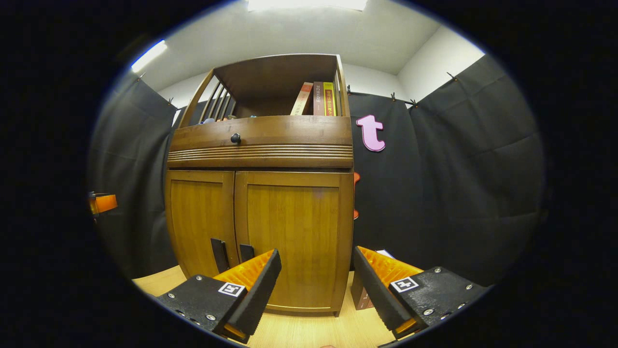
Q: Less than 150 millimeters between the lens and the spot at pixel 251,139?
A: No
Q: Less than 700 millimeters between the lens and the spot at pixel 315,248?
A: Yes
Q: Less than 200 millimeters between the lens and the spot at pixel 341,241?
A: No
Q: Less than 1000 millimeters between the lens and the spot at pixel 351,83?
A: No
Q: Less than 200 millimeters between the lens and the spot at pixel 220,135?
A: No
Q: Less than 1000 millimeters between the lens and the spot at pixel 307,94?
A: Yes
